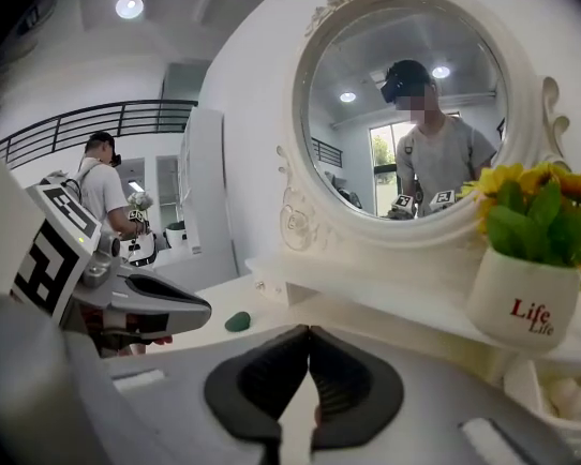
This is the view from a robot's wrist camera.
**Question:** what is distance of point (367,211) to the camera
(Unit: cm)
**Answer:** 31.8

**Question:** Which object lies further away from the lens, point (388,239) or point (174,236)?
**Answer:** point (174,236)

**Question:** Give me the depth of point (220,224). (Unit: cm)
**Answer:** 123.8

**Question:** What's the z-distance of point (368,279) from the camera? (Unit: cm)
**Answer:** 25.4

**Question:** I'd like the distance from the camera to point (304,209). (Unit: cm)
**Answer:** 42.0

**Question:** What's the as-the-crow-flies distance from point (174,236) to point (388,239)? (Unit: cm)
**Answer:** 259.0

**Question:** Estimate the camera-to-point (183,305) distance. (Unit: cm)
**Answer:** 13.3

